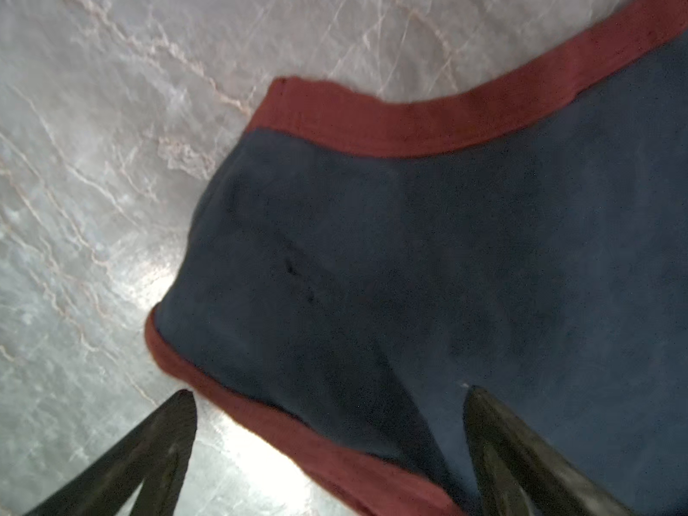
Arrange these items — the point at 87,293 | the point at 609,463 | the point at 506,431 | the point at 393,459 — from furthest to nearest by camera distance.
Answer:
the point at 609,463, the point at 393,459, the point at 87,293, the point at 506,431

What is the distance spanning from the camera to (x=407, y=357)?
0.362ft

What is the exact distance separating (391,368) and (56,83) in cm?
13.8

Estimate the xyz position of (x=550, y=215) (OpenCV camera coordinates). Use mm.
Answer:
(77, -15, 112)

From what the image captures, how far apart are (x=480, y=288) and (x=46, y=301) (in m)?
0.149

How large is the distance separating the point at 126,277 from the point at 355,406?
0.088 m

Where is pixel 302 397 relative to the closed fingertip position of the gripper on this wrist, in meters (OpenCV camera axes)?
(-0.009, -0.003, 0.004)

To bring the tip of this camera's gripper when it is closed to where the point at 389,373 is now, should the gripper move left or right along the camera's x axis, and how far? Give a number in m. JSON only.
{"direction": "right", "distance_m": 0.022}

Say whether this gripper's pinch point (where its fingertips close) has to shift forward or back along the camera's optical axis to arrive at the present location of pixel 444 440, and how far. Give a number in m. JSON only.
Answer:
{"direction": "forward", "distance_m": 0.023}

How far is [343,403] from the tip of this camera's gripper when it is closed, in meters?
0.010

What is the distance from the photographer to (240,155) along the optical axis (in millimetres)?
91

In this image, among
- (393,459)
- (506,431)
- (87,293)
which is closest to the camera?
(506,431)

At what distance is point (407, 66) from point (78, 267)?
0.408 feet

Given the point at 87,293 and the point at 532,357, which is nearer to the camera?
the point at 87,293

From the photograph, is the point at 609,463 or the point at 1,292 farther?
the point at 609,463

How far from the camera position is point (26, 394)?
0.301 ft

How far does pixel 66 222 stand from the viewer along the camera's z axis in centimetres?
8.6

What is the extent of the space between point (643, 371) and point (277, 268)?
15.6 cm

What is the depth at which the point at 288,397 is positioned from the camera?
0.324 ft

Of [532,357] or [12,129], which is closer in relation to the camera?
[12,129]

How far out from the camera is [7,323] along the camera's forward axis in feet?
0.287

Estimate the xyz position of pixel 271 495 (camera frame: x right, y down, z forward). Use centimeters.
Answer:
(-2.8, 8.5, 11.2)

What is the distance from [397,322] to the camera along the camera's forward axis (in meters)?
0.107

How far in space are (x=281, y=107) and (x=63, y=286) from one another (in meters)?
0.089

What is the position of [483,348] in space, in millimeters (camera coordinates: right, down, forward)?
(54, 33, 116)

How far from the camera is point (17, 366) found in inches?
3.54

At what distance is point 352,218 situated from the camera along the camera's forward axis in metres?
0.098
